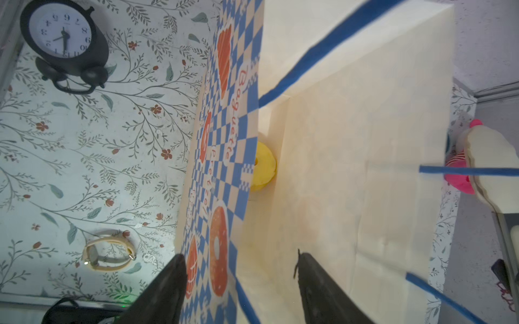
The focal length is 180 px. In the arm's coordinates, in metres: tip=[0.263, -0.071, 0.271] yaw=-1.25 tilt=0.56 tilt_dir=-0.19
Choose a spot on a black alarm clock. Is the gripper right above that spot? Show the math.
Black alarm clock: pixel (62, 34)
Where the gripper would land: (201, 192)
Offset right in the image: about -0.194 m
Offset up in the image: about 0.222 m
Image right, in the arm's axes = (cos(yaw), sin(yaw)) = (cos(-1.25), sin(-1.25)) = (0.315, -0.949)
Image up, in the arm's axes = (-sin(yaw), cos(yaw)) = (0.949, 0.315)
Move = offset right * image right + offset up * image up = -0.194 * (0.315, -0.949) + 0.222 * (0.949, 0.315) = (0.150, 0.254) m
New position = tip + move = (0.263, -0.071) + (0.150, 0.254) = (0.413, 0.183) m
Distance to move = sqrt(0.150^2 + 0.254^2) = 0.295 m
Lined up (within 0.02 m)? 0.295 >= 0.02, so no
